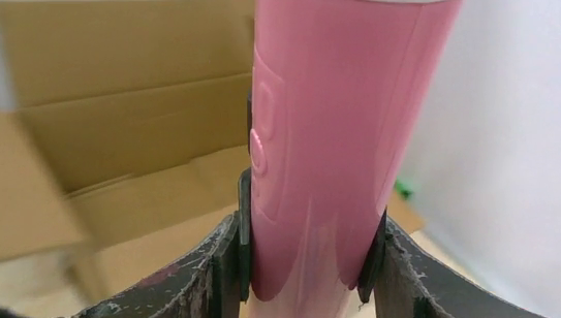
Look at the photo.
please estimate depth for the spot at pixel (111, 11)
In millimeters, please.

Approximately 464 millimeters.

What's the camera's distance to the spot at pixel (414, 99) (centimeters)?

That's 7.5 centimeters.

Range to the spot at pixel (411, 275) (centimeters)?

Roughly 9.1 centimeters from the viewpoint.

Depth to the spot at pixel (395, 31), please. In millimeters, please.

I'd estimate 65 millimeters.

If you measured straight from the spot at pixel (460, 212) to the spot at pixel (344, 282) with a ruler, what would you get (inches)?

It's about 20.4 inches.

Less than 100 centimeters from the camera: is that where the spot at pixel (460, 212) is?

Yes

